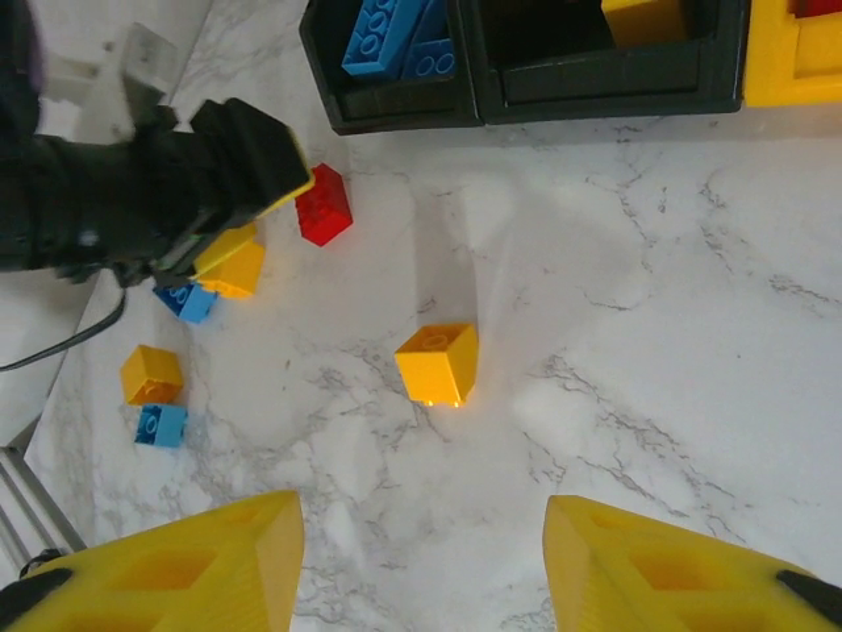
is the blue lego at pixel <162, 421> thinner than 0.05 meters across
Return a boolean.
true
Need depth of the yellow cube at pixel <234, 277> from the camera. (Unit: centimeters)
38.7 centimeters
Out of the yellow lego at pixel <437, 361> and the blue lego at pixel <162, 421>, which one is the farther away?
the blue lego
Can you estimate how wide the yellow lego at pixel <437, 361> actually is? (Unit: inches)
1.6 inches
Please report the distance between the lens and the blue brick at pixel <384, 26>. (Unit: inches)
12.6 inches
